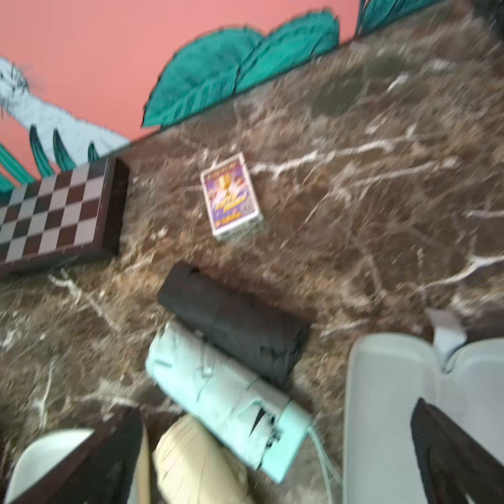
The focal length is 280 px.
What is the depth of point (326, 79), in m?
0.38
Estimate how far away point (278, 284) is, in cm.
30.6
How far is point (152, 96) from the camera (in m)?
0.45
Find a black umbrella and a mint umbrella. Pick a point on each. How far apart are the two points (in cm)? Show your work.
Black umbrella: pixel (235, 326), depth ≈ 26.3 cm
Mint umbrella: pixel (222, 393), depth ≈ 24.5 cm
Gap in the image plane ≈ 5.0 cm
Depth gap = 26.3 - 24.5 = 1.8 cm
Straight-line distance = √(gap in the image plane² + depth gap²) = √(5.0² + 1.8²) = 5.3 cm
